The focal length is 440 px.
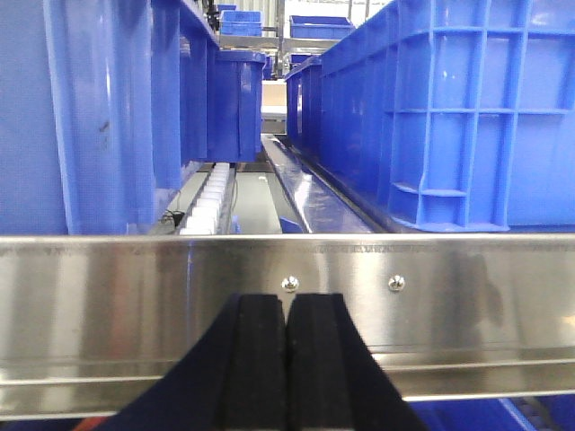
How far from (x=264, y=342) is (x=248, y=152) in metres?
0.68

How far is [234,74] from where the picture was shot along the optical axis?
70.1 cm

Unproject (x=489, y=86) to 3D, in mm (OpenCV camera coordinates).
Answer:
(127, -66, 270)

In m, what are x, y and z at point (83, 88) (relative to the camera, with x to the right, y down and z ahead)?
(-0.104, -0.057, 0.236)

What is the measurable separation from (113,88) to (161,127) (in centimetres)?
10.0

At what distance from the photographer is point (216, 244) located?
22.6 cm

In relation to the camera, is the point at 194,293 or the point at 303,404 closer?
the point at 303,404

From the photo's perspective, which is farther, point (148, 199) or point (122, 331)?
point (148, 199)

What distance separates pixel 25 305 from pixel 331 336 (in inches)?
7.52

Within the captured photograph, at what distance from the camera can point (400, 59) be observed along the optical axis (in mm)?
300

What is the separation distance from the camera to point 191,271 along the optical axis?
0.752ft

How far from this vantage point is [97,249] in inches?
8.75

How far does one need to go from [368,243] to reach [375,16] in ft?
0.69

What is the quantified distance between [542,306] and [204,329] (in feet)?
0.64

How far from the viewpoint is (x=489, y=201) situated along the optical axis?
281mm

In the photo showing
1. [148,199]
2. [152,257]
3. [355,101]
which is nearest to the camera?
[152,257]

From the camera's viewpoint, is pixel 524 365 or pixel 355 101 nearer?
pixel 524 365

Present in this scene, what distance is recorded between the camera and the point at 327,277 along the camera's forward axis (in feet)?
0.80

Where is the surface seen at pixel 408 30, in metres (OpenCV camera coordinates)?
(0.084, -0.107, 0.289)

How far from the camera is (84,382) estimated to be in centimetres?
23.4

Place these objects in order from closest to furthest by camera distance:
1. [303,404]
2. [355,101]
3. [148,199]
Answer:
[303,404] < [148,199] < [355,101]

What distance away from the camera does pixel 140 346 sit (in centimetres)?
23.1
